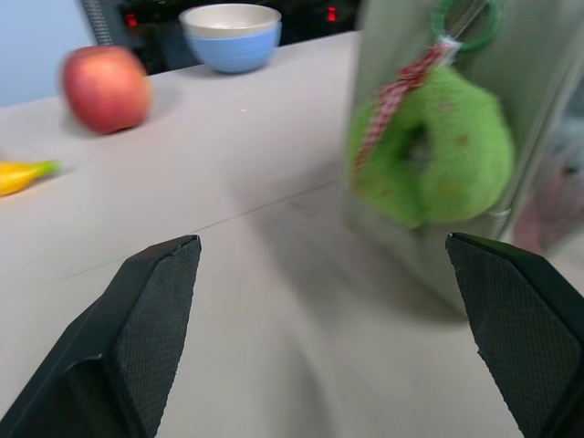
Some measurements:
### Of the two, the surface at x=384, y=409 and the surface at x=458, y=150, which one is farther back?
The surface at x=384, y=409.

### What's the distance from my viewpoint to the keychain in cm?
12.5 cm.

